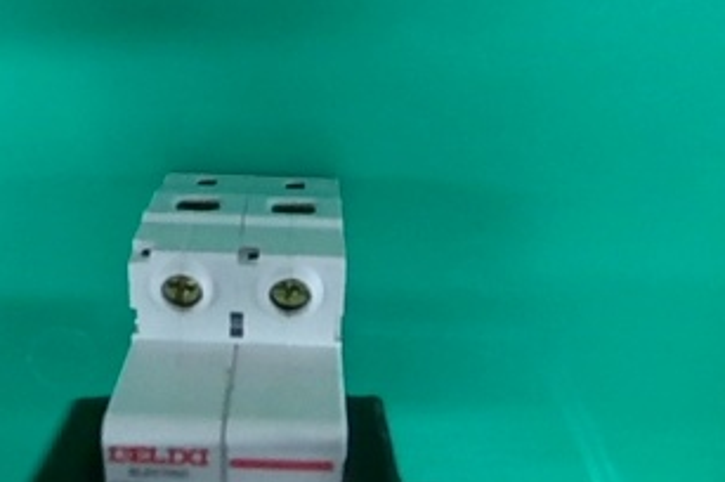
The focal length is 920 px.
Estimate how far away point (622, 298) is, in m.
0.196
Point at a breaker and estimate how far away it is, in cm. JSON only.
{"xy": [223, 438], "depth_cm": 13.3}
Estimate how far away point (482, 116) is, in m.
0.185
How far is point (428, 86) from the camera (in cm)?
18.4
